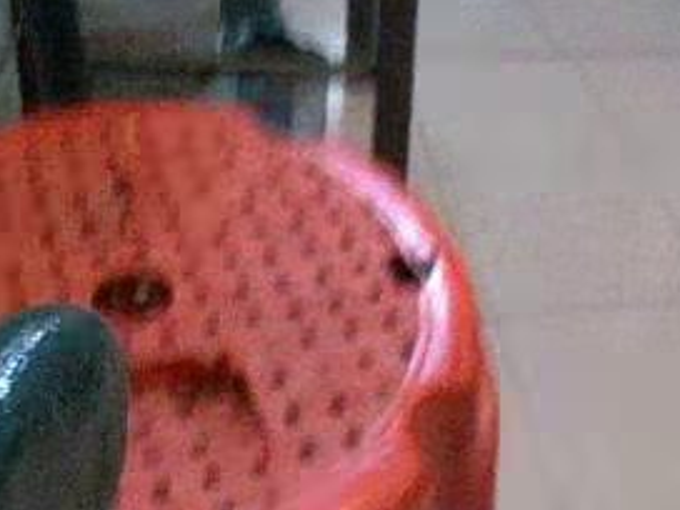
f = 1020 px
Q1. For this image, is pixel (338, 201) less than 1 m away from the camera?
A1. Yes

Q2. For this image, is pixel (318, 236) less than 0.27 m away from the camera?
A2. No

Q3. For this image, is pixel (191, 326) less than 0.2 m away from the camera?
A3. No

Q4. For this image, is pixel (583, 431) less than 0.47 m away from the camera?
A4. No

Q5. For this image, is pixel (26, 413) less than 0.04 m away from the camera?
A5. No

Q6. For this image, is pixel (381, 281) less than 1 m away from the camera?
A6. Yes

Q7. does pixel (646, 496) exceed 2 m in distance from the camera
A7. No

